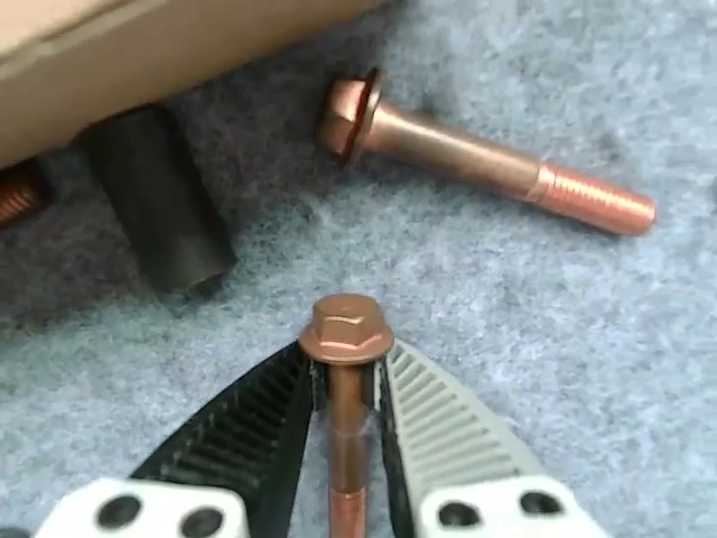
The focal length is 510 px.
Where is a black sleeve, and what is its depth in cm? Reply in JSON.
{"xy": [157, 213], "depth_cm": 8.7}
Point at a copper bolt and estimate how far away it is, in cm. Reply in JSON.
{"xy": [346, 335], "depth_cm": 10.4}
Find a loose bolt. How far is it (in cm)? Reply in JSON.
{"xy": [482, 157], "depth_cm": 9.5}
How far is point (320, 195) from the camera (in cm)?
10.2
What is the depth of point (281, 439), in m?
0.092
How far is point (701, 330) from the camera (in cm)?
11.8
